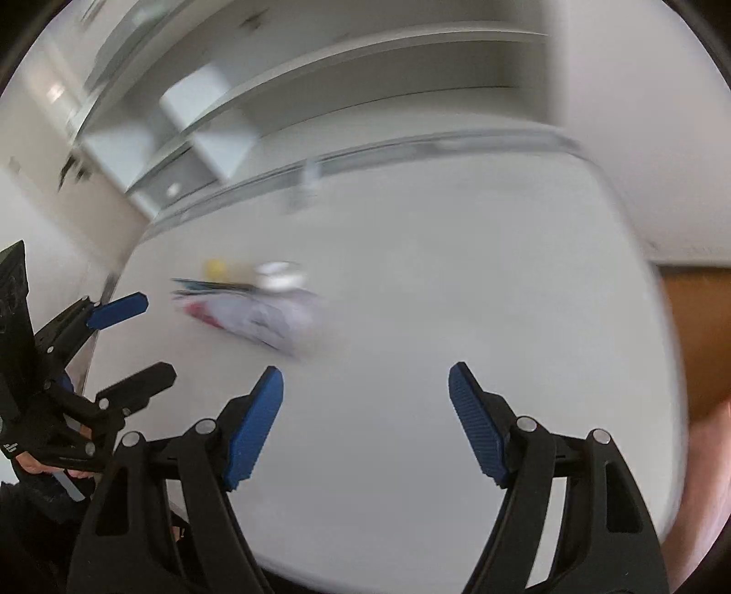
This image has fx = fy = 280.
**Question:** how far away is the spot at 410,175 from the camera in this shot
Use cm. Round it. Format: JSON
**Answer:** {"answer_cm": 25}

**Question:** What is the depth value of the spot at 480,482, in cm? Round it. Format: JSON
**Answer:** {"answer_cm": 12}

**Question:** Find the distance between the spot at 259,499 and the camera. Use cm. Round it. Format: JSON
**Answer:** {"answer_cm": 15}

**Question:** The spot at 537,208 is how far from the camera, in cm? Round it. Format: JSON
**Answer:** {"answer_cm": 19}

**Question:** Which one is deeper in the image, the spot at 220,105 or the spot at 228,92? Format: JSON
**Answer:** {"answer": "spot at 228,92"}

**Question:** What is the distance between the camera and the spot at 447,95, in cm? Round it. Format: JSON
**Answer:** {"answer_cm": 32}

